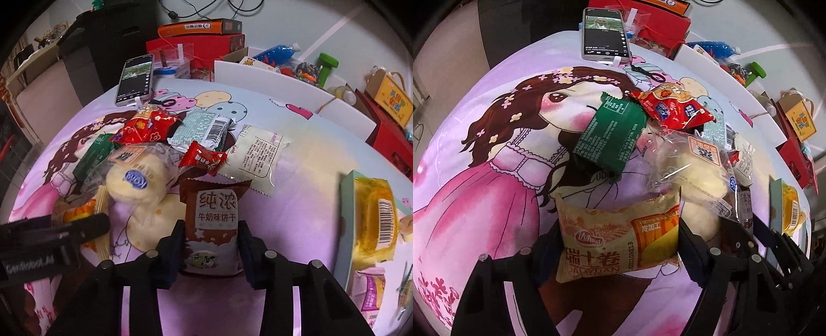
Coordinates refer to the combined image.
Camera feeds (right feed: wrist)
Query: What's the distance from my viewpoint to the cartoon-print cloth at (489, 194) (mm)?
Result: About 104 millimetres.
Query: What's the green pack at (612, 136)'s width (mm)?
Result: About 42 millimetres.
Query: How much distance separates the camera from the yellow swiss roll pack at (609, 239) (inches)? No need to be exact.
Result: About 3 inches.
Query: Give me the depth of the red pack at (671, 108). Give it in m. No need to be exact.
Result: About 0.13 metres.
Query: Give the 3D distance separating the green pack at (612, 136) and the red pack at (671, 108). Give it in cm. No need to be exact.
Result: About 7 centimetres.
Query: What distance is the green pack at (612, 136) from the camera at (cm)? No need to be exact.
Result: About 12 centimetres.
